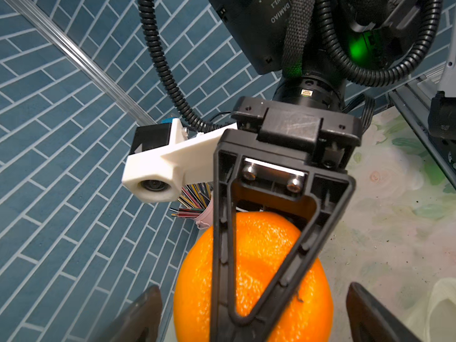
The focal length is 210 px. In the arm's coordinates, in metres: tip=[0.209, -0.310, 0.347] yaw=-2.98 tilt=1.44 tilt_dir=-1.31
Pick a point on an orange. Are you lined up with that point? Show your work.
Orange: at (266, 235)
Spot straight below the gripper: (251, 293)
Offset right in the picture ≈ 0.014 m
Offset up in the picture ≈ 0.018 m
Picture right, in the arm's axes = (cos(yaw), sin(yaw)) = (cos(-2.98), sin(-2.98)) = (-0.987, -0.161)
Picture up, in the arm's axes = (-sin(yaw), cos(yaw)) = (0.161, -0.987)
Move = offset right × picture right + offset up × picture up = 0.014 × (-0.987, -0.161) + 0.018 × (0.161, -0.987) = (-0.011, -0.020) m
Target = tip + move = (0.209, -0.310) + (-0.011, -0.020) = (0.198, -0.330) m
Length of the move = √((-0.011)² + (-0.020)²) = 0.023 m
Lined up (within 0.02 m)? 0.023 ≥ 0.02, so no
